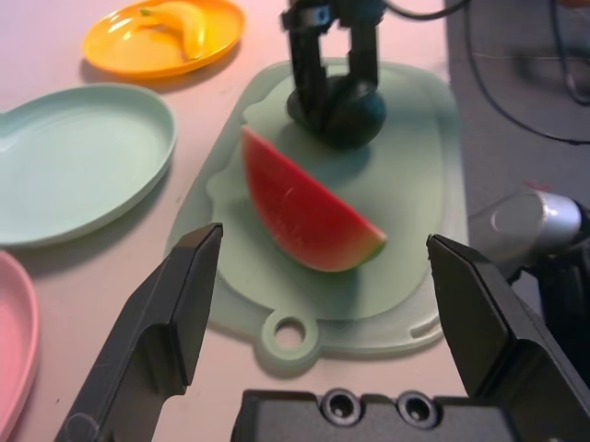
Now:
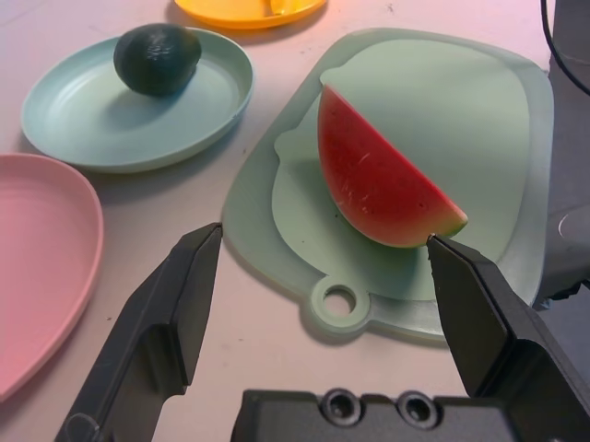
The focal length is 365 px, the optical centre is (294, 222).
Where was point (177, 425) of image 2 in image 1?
out of view
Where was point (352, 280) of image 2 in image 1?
[299, 310]
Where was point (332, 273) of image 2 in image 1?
[279, 307]
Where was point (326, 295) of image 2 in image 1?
[277, 329]
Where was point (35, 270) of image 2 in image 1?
out of view
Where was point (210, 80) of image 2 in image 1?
[134, 133]
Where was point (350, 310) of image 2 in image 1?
[302, 340]
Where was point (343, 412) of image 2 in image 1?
on the gripper
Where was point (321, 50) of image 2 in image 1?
[241, 87]
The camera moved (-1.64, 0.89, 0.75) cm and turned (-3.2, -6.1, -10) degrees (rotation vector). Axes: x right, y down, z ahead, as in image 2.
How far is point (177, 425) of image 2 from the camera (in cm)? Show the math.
Match in image 1: out of view, so can't triangulate
Estimated depth ≈ 17.9 cm
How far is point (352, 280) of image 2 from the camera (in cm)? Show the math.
Match in image 1: (299, 310)
Lens distortion: small
Without the rotation = (299, 310) rotated by (3.2, 6.1, 10) degrees = (324, 292)
Parallax in x = 324 − 352 = -28 px
Pixels from centre = 324 − 294 = 30 px
Depth = (focal length × move right − pixels from centre × move ahead) ÷ parallax = (365 × (-1.64) − 30 × 0.75) ÷ (-28) = (-598.6 − 22.5) ÷ (-28) = -621.1 ÷ (-28) = 22.2 cm
